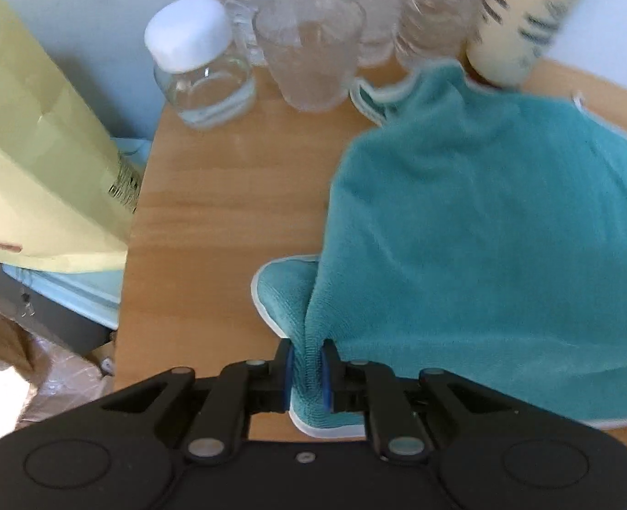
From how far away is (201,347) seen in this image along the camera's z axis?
226mm

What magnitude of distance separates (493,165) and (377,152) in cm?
9.4

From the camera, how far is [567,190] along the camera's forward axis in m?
0.22

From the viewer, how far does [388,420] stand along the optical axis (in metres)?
0.07

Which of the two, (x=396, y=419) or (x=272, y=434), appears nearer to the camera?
(x=396, y=419)

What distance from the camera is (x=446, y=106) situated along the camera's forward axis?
0.22 metres

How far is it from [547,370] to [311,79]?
26.3 centimetres

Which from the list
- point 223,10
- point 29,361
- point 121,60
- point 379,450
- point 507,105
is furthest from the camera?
point 29,361

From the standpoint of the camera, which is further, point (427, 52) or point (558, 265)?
point (427, 52)

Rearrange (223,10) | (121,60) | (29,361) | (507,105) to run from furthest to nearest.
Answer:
1. (29,361)
2. (121,60)
3. (507,105)
4. (223,10)

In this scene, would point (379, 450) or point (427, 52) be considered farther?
point (427, 52)

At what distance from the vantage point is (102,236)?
0.28m

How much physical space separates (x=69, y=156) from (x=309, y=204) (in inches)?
7.70

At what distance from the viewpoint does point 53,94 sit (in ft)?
0.58

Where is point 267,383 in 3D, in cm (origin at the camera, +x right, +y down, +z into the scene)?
(-1.3, 3.8, 9.4)

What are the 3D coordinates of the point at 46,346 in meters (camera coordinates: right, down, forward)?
(-0.613, 0.209, 0.582)

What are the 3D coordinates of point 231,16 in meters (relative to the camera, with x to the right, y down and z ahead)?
(-0.063, -0.184, 0.209)

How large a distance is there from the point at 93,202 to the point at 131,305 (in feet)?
0.32

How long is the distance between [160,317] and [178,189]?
0.10 m

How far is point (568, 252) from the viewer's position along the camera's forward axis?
0.668 feet

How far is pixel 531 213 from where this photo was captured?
215mm

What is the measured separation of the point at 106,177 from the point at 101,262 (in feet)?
0.39

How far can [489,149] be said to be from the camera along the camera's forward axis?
22.8cm
